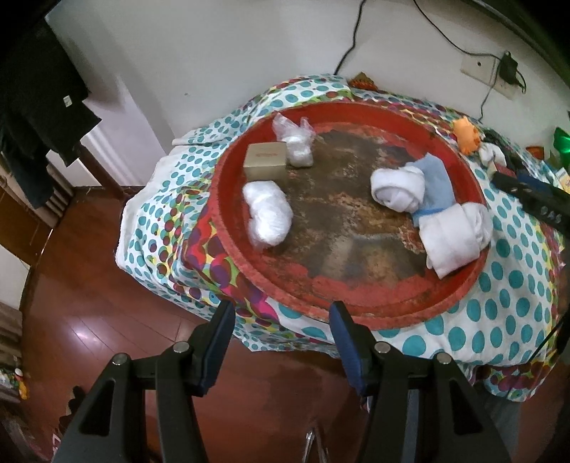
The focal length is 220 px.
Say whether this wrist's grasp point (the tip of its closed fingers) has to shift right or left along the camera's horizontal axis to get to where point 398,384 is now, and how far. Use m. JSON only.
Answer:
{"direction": "right", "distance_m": 0.038}

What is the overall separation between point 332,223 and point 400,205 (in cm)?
7.6

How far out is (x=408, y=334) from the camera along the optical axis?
16.2 centimetres

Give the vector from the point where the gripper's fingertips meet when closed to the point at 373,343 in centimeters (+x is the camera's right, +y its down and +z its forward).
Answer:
(3.8, 0.6, -5.2)

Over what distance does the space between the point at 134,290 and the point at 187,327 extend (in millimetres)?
396

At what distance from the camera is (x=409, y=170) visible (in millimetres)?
187

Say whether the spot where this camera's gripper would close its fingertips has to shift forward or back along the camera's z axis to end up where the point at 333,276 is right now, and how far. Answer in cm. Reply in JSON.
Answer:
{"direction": "forward", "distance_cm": 6.8}

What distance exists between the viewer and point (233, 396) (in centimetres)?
67.1

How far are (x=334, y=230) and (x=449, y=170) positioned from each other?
0.20m

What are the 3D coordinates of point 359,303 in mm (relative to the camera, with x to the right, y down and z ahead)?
(70, 52, 183)

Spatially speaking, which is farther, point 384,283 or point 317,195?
point 317,195

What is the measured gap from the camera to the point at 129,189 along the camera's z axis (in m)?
1.16

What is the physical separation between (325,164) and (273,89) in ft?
0.84

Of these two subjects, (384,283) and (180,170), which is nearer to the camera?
(384,283)

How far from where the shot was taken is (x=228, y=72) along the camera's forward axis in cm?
43.8

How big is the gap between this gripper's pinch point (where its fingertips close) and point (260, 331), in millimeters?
223

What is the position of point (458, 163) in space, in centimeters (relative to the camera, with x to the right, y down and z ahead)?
(23.9, -11.2, 20.8)

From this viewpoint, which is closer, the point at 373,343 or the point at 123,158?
the point at 373,343

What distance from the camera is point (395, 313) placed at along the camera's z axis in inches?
6.63

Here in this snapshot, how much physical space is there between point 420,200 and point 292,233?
0.14m

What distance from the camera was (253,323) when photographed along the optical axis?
0.30 meters

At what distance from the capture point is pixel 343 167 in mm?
263

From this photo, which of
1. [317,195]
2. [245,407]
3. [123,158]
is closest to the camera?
[317,195]

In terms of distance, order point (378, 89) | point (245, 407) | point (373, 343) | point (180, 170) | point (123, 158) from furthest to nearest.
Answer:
point (123, 158), point (245, 407), point (180, 170), point (378, 89), point (373, 343)

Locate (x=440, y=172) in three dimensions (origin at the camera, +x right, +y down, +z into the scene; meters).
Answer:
(0.182, -0.084, 0.192)

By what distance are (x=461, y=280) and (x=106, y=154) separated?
59.02 inches

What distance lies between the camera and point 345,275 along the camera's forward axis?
19.7 cm
